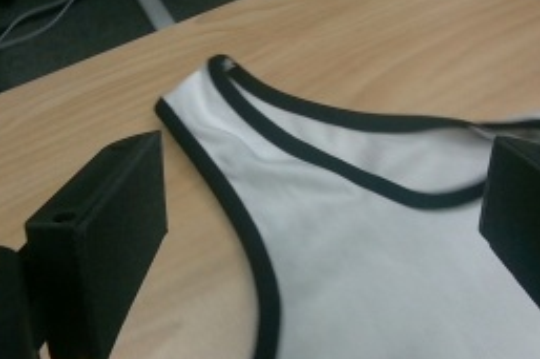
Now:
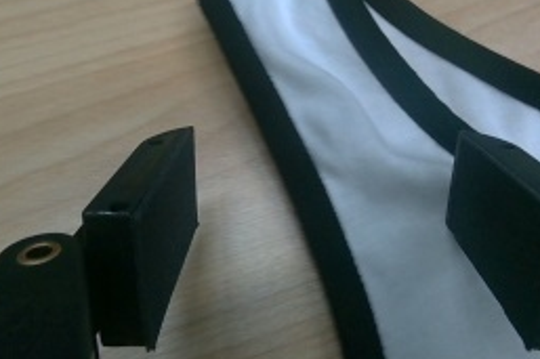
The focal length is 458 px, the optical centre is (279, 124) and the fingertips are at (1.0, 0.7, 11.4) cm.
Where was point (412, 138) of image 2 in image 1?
[275, 153]
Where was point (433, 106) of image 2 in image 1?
[285, 136]
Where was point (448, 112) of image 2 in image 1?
[294, 138]
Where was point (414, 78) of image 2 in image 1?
[273, 125]
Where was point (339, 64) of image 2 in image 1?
[233, 126]
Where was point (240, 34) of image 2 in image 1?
[178, 122]
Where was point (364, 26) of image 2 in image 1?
[243, 105]
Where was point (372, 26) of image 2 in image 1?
[248, 104]
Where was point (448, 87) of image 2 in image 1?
[295, 125]
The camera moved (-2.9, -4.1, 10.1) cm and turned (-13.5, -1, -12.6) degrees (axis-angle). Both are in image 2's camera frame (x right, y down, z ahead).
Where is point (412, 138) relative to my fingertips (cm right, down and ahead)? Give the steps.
Same point in image 1: (275, 153)
Lens distortion: small
Corrected for the turn = (275, 153) rotated by (13.5, 1, 12.6) degrees = (289, 44)
Parallax in x = 289 - 412 = -123 px
Pixels from centre = 289 - 279 = 10 px
Depth = (focal length · move right - pixels from centre · move ahead) / parallax = (458 · (-2.9) - 10 · 10.1) / (-123) = (-1328.2 - 101) / (-123) = -1429.2 / (-123) = 11.6 cm
Right of the camera = (x - centre x) · depth / focal length = (412 - 279) · 11.6 / 458 = 3.4 cm
Down from the camera = (y - centre y) · depth / focal length = (138 - 124) · 11.6 / 458 = 0.4 cm
From the fingertips = (right, down, depth) - fingertips = (3.4, 0.4, 11.6) - (1.0, 0.7, 11.4) = (2.4, -0.3, 0.2) cm
Would the fingertips close on that exact spot? maybe
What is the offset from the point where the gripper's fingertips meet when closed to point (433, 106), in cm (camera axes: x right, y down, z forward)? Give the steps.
Same point in image 1: (285, 136)
Lens distortion: small
Corrected for the turn = (285, 136) rotated by (13.5, 1, 12.6) degrees = (302, 29)
Parallax in x = 302 - 433 = -131 px
Pixels from centre = 302 - 279 = 23 px
Depth = (focal length · move right - pixels from centre · move ahead) / parallax = (458 · (-2.9) - 23 · 10.1) / (-131) = (-1328.2 - 232.3) / (-131) = -1560.5 / (-131) = 11.9 cm
Right of the camera = (x - centre x) · depth / focal length = (433 - 279) · 11.9 / 458 = 4.0 cm
Down from the camera = (y - centre y) · depth / focal length = (106 - 124) · 11.9 / 458 = -0.5 cm
From the fingertips = (right, down, depth) - fingertips = (4.0, -0.5, 11.9) - (1.0, 0.7, 11.4) = (3.0, -1.2, 0.5) cm
Would the fingertips close on that exact spot? maybe
